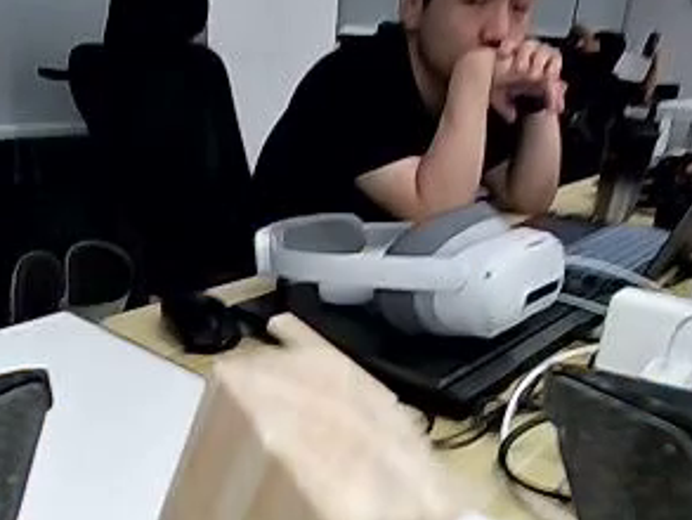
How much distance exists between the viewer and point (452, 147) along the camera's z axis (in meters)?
1.034

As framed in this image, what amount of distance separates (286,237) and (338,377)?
0.632 m

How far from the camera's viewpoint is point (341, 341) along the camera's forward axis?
62.1 centimetres

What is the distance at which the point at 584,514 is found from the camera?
9.0cm

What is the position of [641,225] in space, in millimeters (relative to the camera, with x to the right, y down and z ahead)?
(475, -51, 1210)

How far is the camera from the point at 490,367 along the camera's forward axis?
0.597 m

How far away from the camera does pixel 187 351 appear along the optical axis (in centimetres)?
61.9

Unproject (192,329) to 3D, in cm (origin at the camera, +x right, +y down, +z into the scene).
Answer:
(-13.7, 6.2, 62.8)

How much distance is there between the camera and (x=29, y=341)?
598 mm

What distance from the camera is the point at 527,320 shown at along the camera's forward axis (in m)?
0.695

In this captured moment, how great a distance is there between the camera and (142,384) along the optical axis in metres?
0.540

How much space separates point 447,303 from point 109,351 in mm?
287

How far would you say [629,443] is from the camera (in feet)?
0.259

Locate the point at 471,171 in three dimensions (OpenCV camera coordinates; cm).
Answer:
(17.4, -12.1, 103.9)

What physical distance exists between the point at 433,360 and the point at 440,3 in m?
0.649
